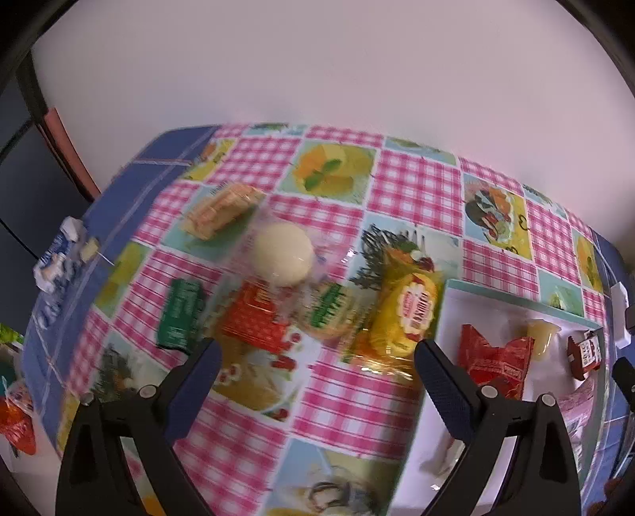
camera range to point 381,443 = 161mm
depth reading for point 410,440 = 141mm
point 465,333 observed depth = 186mm
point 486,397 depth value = 61mm
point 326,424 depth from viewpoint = 173mm
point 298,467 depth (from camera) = 154mm
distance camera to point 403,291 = 180mm
